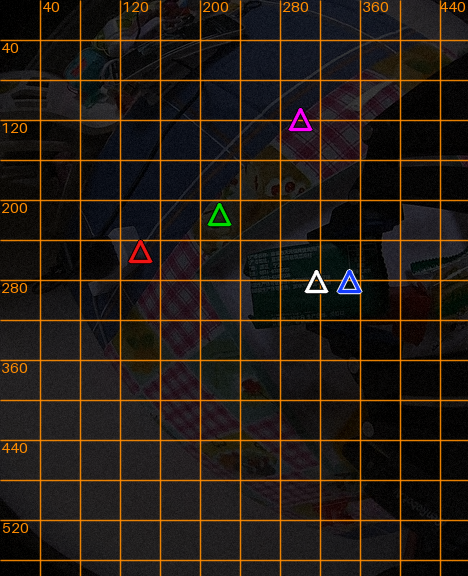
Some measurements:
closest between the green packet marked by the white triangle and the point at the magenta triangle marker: green packet marked by the white triangle
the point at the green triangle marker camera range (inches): 7.3
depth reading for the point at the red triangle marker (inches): 8.8
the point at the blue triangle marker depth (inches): 3.8
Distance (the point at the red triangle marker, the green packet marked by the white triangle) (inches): 7.9
